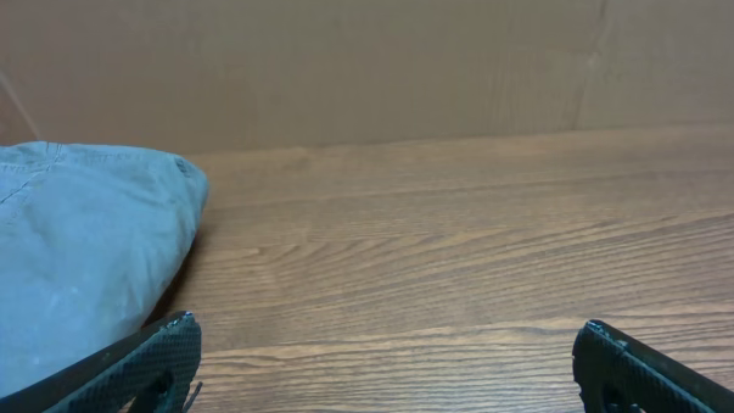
Measured left/right from the fingertips, the shorts at pixel (x=91, y=261) sit 19.2 cm left.
The distance from the camera to the shorts at pixel (x=91, y=261) comes out to 25.2 cm.
